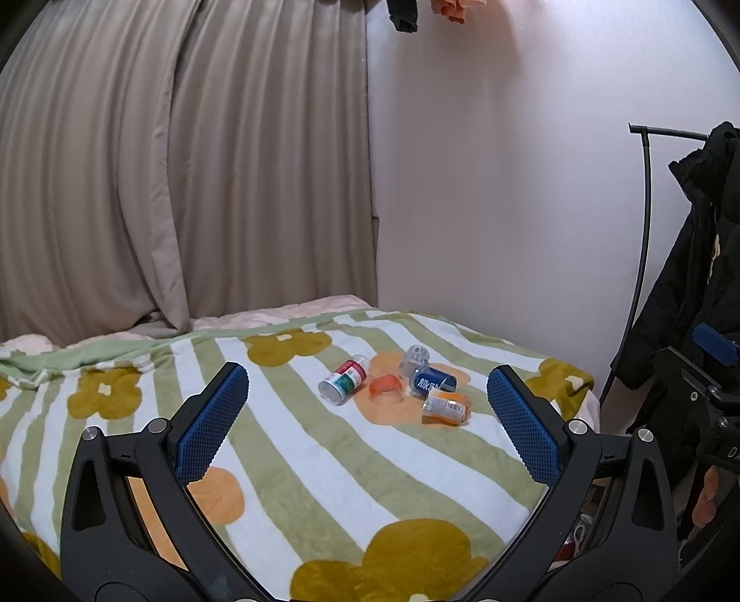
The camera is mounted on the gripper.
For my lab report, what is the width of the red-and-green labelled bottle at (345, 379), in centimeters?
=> 6.3
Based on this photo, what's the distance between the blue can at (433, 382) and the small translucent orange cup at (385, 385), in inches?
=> 4.5
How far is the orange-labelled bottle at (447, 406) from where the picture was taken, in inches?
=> 18.4
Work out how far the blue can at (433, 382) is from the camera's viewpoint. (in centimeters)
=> 54.3
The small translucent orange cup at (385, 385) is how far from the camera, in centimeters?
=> 60.7
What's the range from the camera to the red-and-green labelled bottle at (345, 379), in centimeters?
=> 58.0
